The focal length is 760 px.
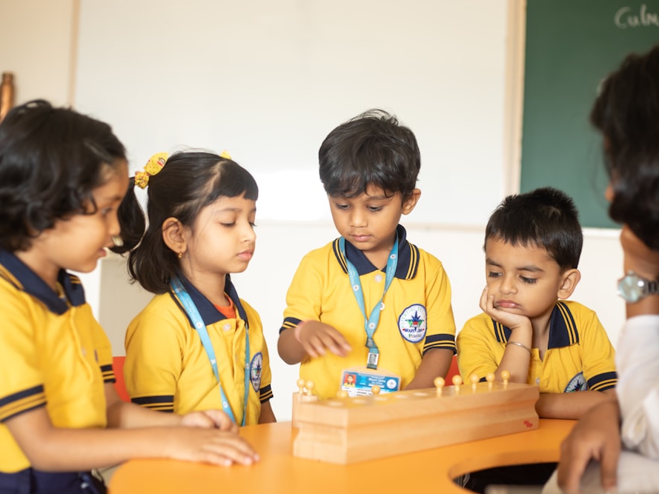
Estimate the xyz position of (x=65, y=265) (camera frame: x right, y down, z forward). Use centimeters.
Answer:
(-49, 3, 141)

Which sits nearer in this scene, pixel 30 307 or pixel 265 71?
pixel 30 307

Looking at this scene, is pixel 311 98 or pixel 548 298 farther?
pixel 311 98

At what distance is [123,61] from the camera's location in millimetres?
4071

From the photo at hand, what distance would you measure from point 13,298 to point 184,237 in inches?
29.8

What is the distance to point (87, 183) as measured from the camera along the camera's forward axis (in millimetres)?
1381

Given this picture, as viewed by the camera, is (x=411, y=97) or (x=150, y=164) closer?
(x=150, y=164)

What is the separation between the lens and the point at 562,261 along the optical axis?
85.0 inches

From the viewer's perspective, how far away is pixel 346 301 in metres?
2.20

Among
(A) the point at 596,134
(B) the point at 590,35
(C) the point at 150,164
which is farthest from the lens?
(B) the point at 590,35

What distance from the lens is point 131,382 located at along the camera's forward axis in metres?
1.83

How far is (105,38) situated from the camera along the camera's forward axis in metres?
4.08

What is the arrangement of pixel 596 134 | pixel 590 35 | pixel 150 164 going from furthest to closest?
pixel 590 35
pixel 150 164
pixel 596 134

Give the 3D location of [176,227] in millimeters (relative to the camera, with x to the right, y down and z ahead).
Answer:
(-407, -51, 2027)

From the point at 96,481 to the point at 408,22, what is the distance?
3.00 m

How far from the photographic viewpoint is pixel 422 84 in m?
3.91

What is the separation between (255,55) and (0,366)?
3.04m

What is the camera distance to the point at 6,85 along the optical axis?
406 centimetres

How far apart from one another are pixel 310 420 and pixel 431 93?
291 centimetres

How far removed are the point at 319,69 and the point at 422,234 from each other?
101 centimetres

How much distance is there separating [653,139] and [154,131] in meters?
3.29

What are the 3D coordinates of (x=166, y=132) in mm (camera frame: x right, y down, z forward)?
(-865, -606, 4038)

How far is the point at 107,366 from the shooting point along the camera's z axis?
1.59 m
